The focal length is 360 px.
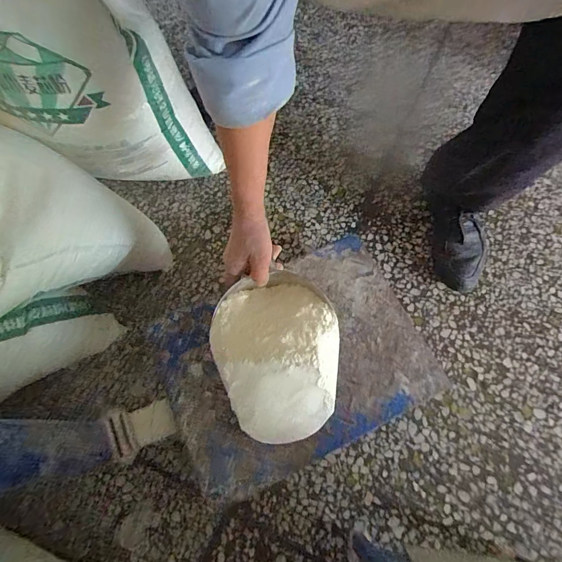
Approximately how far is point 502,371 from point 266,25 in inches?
25.85

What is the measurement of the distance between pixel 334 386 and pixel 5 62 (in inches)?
23.69

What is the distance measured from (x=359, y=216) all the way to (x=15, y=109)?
62.5 cm

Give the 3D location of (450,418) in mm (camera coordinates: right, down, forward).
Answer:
(284, 230, 609)

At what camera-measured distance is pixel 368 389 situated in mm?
542

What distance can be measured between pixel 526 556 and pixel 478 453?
0.499 ft

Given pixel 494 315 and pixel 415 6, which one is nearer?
pixel 415 6

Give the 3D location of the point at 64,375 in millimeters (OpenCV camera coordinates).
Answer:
(-377, 163, 630)

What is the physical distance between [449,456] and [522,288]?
0.363 meters

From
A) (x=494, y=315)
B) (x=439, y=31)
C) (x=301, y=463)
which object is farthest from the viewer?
(x=439, y=31)

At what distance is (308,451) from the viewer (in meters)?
0.514

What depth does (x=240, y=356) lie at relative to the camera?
47.0 cm

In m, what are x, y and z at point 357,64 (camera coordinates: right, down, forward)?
(0.198, -0.565, 0.946)

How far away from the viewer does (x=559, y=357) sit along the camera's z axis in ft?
2.187

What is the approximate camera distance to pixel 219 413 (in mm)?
529

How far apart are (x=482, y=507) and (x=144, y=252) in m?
0.696

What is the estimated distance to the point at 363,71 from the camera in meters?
0.942

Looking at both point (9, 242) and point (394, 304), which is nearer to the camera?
point (9, 242)

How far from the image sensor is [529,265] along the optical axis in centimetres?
73.9

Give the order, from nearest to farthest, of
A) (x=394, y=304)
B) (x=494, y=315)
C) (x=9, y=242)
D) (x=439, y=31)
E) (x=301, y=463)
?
(x=9, y=242), (x=301, y=463), (x=394, y=304), (x=494, y=315), (x=439, y=31)

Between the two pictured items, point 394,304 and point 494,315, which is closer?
point 394,304

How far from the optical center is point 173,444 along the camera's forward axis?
597 mm

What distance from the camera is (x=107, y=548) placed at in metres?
0.535
